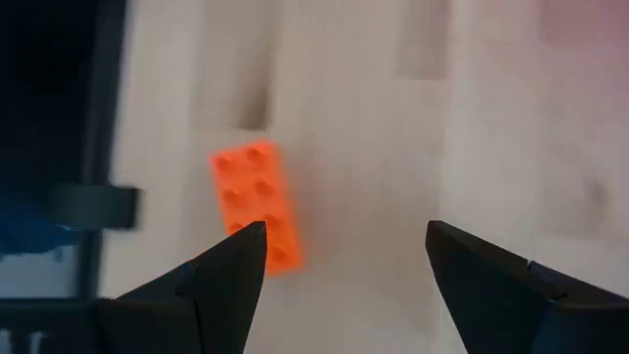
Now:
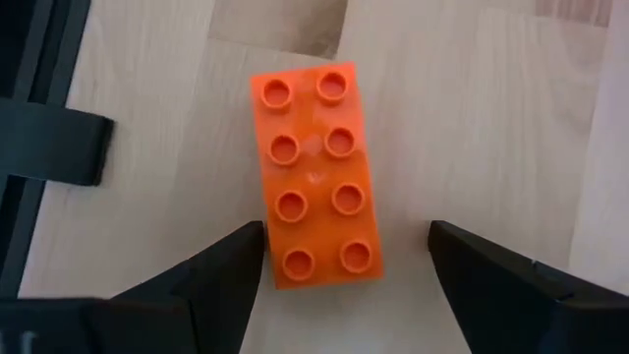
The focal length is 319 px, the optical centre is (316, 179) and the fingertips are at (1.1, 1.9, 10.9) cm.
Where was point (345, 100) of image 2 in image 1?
[262, 164]
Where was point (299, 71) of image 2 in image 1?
[234, 150]
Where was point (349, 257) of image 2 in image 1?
[275, 256]
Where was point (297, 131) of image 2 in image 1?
[236, 186]
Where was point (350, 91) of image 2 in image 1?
[267, 158]
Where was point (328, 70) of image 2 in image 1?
[250, 148]
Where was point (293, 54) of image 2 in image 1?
[241, 131]
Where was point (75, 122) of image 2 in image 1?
[114, 194]
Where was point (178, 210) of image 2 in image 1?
[184, 240]
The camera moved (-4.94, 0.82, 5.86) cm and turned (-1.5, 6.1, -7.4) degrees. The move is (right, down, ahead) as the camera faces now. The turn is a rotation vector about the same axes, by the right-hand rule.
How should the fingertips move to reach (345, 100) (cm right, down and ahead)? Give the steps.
In image 1: (262, 164)
Lens distortion: small
Without the rotation = (262, 164) rotated by (1.5, -6.1, 7.4) degrees = (229, 146)
Parallax in x = 229 - 345 = -116 px
Pixels from centre = 229 - 316 = -87 px
Depth = (focal length * move right - pixels from centre * move ahead) / parallax = (319 * (-4.94) - (-87) * 5.86) / (-116) = (-1575.86 - (-509.82)) / (-116) = -1066.04 / (-116) = 9.2 cm
Right of the camera = (x - centre x) * depth / focal length = (345 - 316) * 9.2 / 319 = 0.8 cm
Down from the camera = (y - centre y) * depth / focal length = (100 - 179) * 9.2 / 319 = -2.3 cm
From the fingertips = (right, down, depth) - fingertips = (0.8, -2.3, 9.2) - (1.1, 1.9, 10.9) = (-0.3, -4.2, -1.7) cm
Between the fingers? no
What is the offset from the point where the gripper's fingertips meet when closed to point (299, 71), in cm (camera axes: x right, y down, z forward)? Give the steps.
In image 1: (234, 150)
Lens distortion: small
Without the rotation = (234, 150) rotated by (1.5, -6.1, 7.4) degrees = (202, 128)
Parallax in x = 202 - 299 = -97 px
Pixels from centre = 202 - 316 = -114 px
Depth = (focal length * move right - pixels from centre * move ahead) / parallax = (319 * (-4.94) - (-114) * 5.86) / (-97) = (-1575.86 - (-668.04)) / (-97) = -907.82 / (-97) = 9.4 cm
Right of the camera = (x - centre x) * depth / focal length = (299 - 316) * 9.4 / 319 = -0.5 cm
Down from the camera = (y - centre y) * depth / focal length = (71 - 179) * 9.4 / 319 = -3.2 cm
From the fingertips = (right, down, depth) - fingertips = (-0.5, -3.2, 9.4) - (1.1, 1.9, 10.9) = (-1.6, -5.1, -1.5) cm
Between the fingers? no
